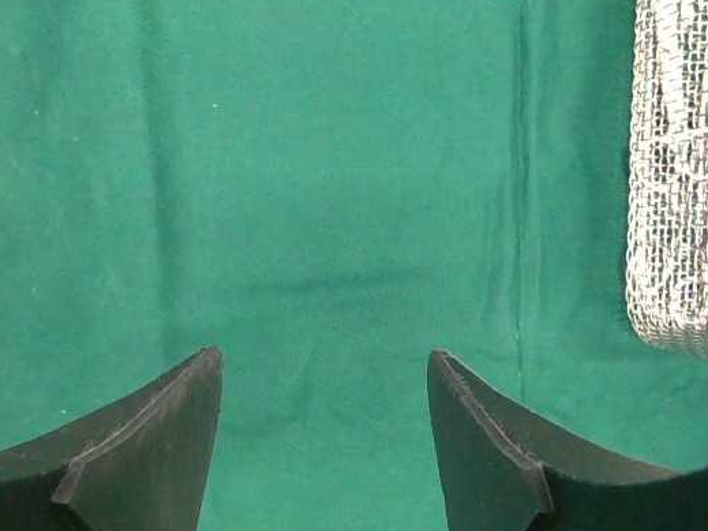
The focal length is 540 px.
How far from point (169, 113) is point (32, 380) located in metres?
0.134

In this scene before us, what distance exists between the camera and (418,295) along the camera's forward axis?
10.64 inches

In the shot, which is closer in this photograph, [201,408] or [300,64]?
[201,408]

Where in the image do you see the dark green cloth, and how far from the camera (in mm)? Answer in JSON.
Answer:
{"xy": [317, 165], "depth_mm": 257}

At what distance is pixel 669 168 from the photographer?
28.9 cm

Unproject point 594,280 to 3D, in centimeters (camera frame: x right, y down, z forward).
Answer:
(13.1, 0.8, 29.2)

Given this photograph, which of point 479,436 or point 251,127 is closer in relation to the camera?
point 479,436

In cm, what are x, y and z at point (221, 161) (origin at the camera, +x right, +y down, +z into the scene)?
(-6.1, -4.7, 24.7)

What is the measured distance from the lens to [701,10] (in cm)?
28.8

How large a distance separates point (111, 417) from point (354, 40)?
216 millimetres

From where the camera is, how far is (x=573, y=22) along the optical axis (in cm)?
28.3

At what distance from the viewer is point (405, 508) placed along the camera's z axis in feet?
0.897

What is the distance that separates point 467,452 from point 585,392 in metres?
0.224

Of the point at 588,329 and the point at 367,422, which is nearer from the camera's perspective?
the point at 367,422

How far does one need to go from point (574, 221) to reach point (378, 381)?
135 mm

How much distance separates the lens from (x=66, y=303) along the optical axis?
0.234 metres

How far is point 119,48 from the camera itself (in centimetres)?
23.6

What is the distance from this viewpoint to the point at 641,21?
0.285 metres
